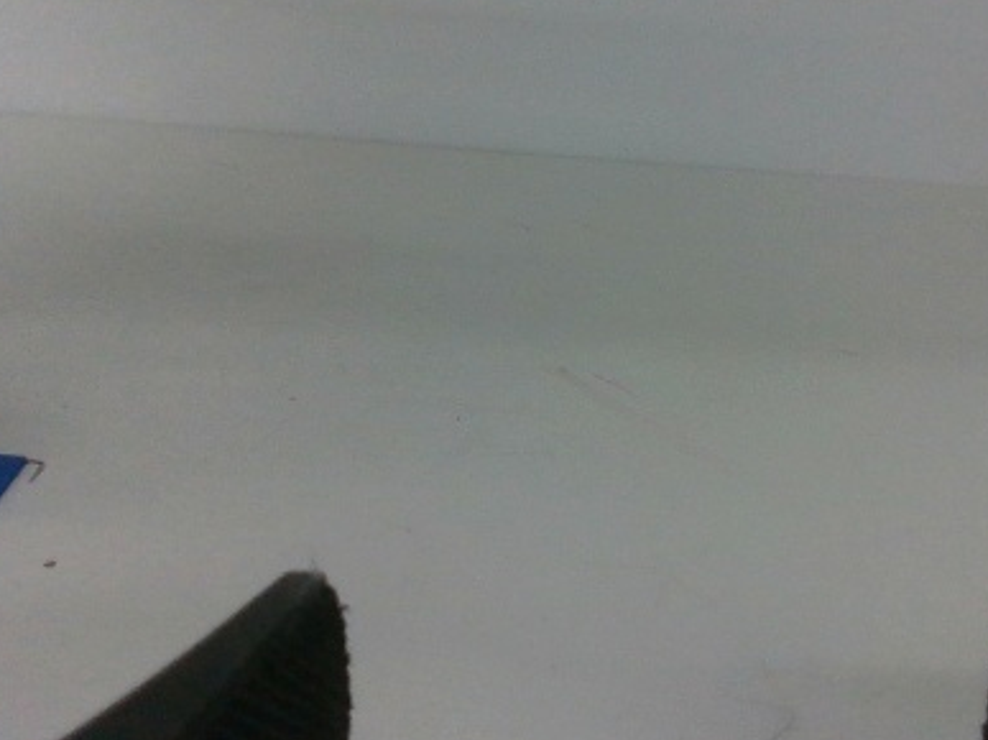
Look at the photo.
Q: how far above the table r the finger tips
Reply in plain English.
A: The tips are 144 mm up.
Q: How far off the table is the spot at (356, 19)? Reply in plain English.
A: It's 68 mm up.
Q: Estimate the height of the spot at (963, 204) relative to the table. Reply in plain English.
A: It's 0 mm up.
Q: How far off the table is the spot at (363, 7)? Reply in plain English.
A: It's 75 mm up.
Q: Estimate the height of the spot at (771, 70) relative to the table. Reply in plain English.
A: Its height is 57 mm.
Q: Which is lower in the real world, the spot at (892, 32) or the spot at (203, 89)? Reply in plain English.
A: The spot at (203, 89) is lower.
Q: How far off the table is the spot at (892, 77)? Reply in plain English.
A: Its height is 58 mm.
